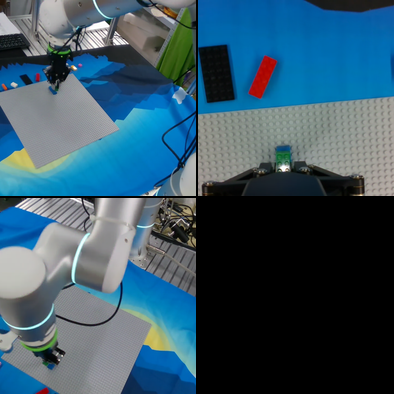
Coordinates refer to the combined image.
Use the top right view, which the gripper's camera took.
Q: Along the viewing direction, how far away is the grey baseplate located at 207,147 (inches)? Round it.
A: 11 inches or so.
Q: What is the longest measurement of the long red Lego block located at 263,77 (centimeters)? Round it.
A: Best guess, 5 centimeters.
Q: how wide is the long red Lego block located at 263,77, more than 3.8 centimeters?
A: no
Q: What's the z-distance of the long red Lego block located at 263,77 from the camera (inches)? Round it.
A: It's roughly 11 inches from the lens.
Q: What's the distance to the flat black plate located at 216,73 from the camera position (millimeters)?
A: 281 millimeters.
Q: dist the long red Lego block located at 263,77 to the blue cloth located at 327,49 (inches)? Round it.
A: Roughly 3 inches in a straight line.
